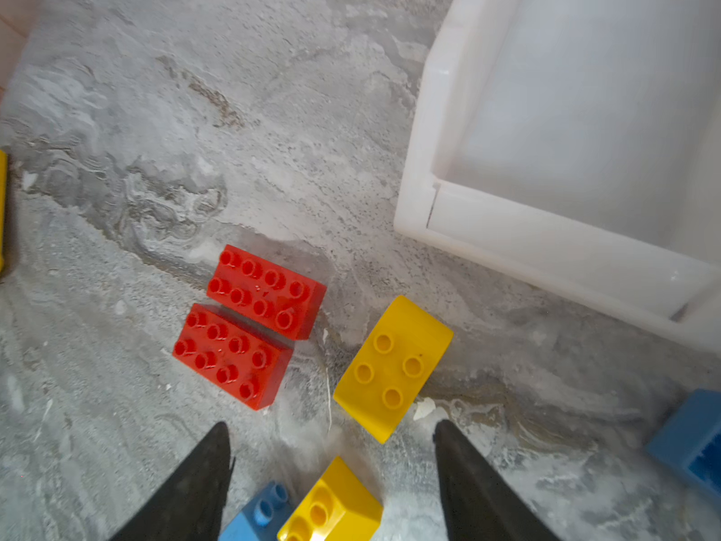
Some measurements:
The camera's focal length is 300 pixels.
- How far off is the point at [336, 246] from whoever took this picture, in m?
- Approximately 0.181 metres.
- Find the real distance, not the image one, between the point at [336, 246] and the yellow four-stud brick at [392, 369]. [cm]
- Approximately 7.4 centimetres.
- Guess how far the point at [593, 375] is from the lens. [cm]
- Approximately 14.6 centimetres.
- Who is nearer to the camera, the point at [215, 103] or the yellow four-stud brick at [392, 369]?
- The yellow four-stud brick at [392, 369].
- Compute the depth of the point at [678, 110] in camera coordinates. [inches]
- Approximately 6.2 inches.
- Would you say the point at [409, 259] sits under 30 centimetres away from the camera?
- Yes.
